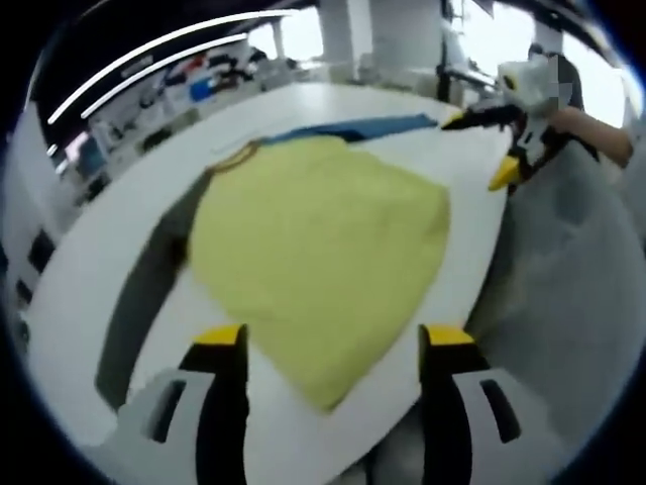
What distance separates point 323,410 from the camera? Looking through the camera, point 323,410 is about 123 mm away.
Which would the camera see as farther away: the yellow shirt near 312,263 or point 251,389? In this photo, of the yellow shirt near 312,263 and point 251,389, the more distant one is the yellow shirt near 312,263.
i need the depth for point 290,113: The z-distance from the camera to point 290,113 is 578 mm.
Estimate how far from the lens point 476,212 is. From the look of it, point 476,212 is 240 mm from the camera.
